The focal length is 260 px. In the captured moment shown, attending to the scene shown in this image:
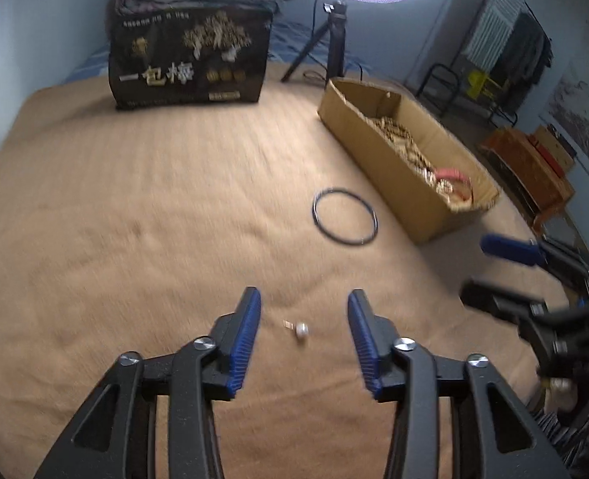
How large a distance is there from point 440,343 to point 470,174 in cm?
25.7

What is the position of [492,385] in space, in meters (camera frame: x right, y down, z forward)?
(0.058, 0.044, 0.049)

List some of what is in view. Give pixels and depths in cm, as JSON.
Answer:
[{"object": "tan blanket", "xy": [134, 216], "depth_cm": 19.7}]

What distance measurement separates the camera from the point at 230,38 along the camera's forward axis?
0.27m

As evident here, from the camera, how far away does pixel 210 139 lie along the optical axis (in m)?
0.28

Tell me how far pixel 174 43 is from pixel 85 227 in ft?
0.87

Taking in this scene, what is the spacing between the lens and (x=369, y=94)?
364mm

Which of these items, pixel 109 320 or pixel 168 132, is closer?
pixel 109 320

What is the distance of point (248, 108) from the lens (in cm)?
33.8

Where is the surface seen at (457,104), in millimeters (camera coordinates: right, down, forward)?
(1626, -1347, 1932)

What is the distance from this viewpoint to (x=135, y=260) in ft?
0.58

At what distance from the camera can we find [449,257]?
257 millimetres

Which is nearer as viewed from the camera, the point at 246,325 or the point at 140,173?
the point at 246,325

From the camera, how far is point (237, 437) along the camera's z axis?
12.7 centimetres

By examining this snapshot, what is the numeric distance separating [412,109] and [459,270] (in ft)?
0.95

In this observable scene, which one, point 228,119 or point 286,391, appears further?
point 228,119

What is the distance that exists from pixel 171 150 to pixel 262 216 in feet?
0.45

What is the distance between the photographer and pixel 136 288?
165 mm
